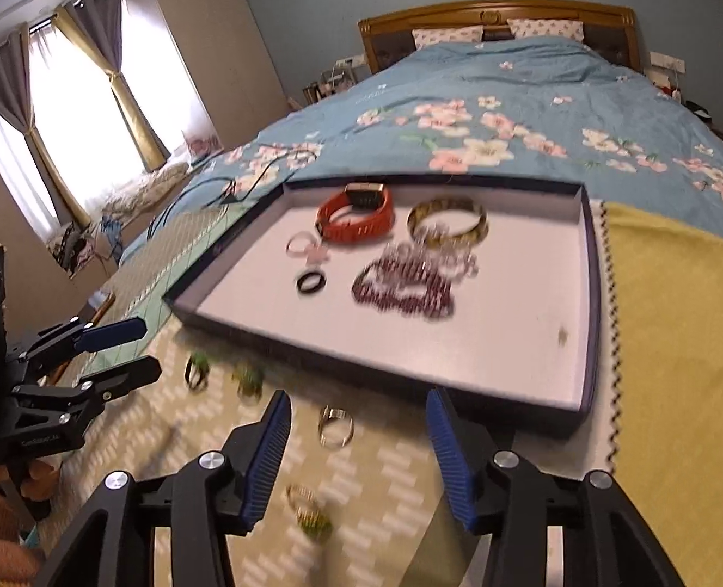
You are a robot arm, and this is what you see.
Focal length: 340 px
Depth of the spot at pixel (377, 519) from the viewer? 119 mm
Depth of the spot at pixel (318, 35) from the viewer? 2017 mm
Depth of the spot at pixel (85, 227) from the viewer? 1655 mm
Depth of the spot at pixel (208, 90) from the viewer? 1962 mm
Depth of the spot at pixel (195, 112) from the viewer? 2041 mm
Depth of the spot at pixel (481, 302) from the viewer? 190 mm
